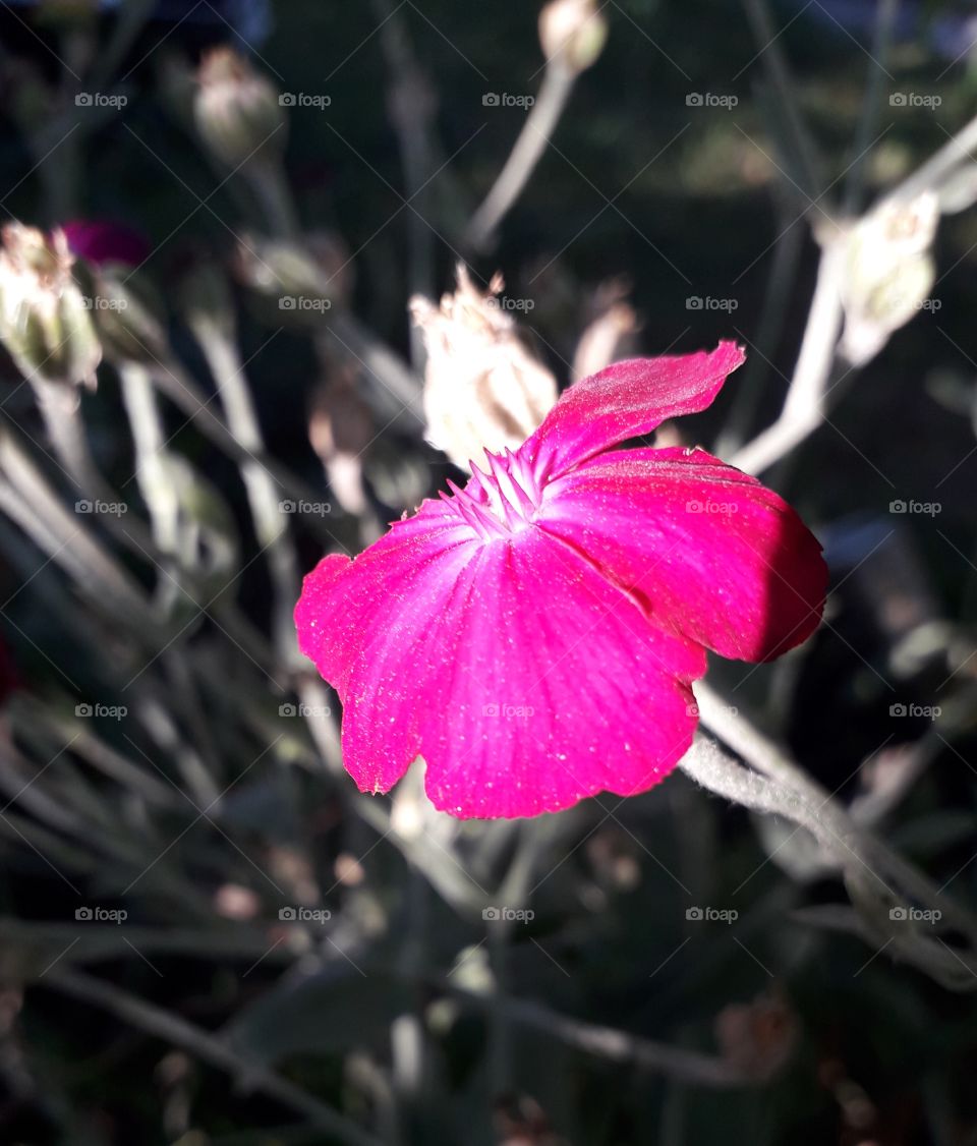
Quick one: is the flower petal at x=499, y=676 under 0.4in wide? -> No
the pink flower at x=562, y=604 broader than 3in -> No
Compute the depth of the pink flower at x=562, y=604 in camera coordinates. [inches] Roughly is fine. -> 4in
